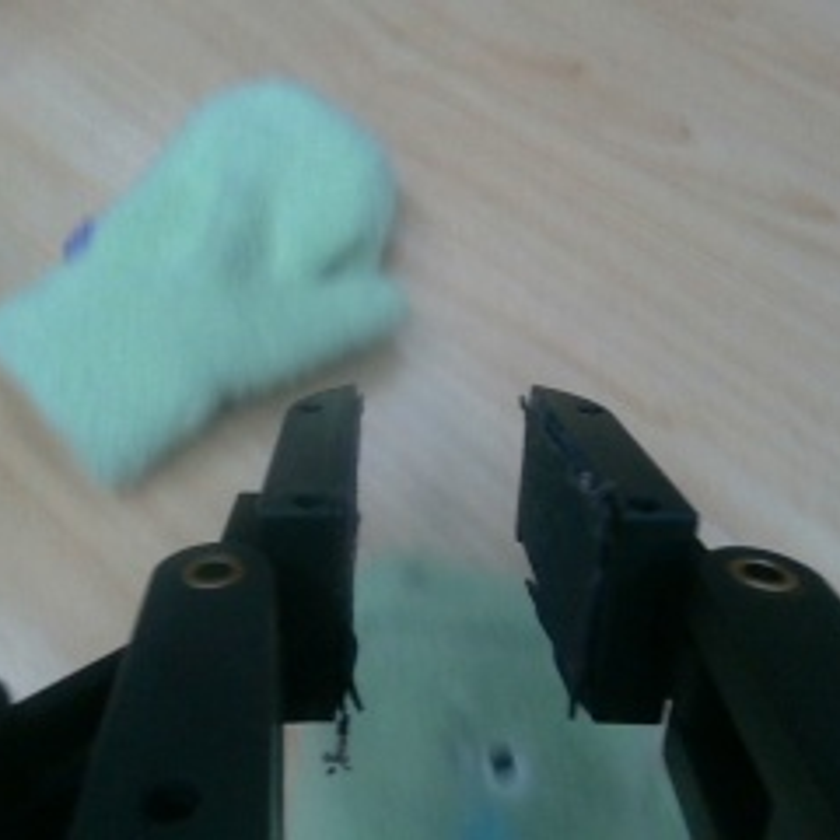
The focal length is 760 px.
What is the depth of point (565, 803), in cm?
15.6
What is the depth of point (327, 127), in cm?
20.0
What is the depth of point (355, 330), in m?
0.187
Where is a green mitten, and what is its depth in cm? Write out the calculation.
Position in the image: (215, 288)
Edge pixels: (47, 422), (377, 151)
Apparent span = √((377 − 47)² + (422 − 151)²) = 427 px
Physical span ≈ 10.6 cm
Depth = focal length × physical span ÷ apparent span = 760 × 10.6 ÷ 427 = 18.9 cm
